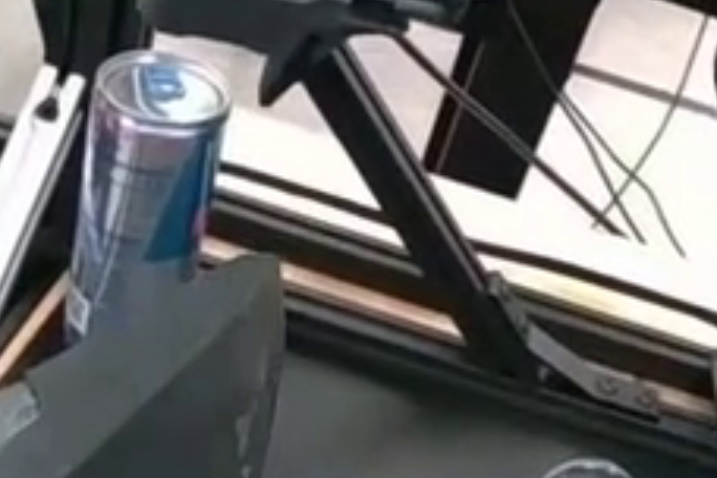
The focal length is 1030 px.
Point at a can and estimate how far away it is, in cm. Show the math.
Location: (161, 92)
Opposite edges: (82, 191), (206, 211)
Apparent span = sqrt((206 - 82)^2 + (211 - 191)^2) = 126 px
Physical span: about 4.9 cm
Depth = focal length * physical span / apparent span = 1030 * 4.9 / 126 = 40.1 cm
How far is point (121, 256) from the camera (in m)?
0.42
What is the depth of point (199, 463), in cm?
8.3
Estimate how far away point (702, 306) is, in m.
0.58
